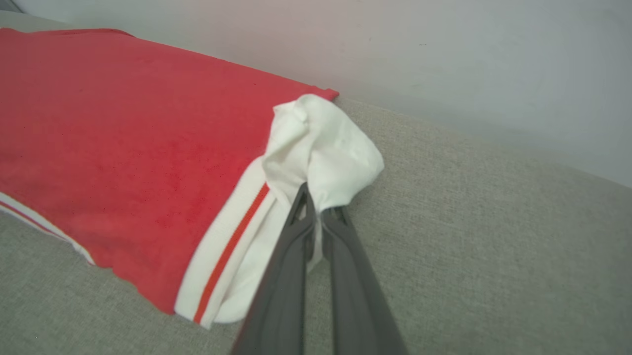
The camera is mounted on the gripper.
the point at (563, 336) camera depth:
144 millimetres.
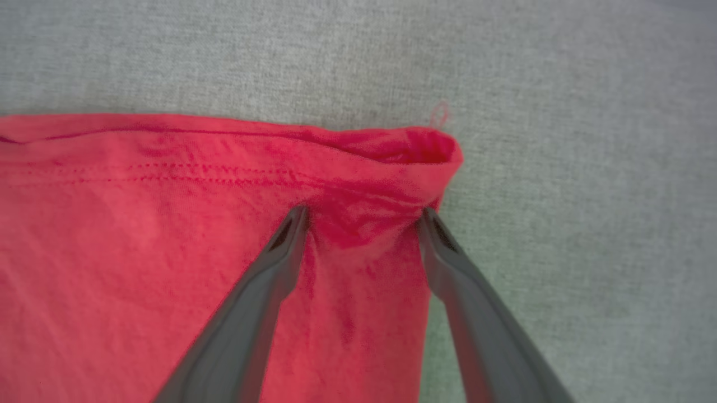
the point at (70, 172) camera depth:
100 millimetres.
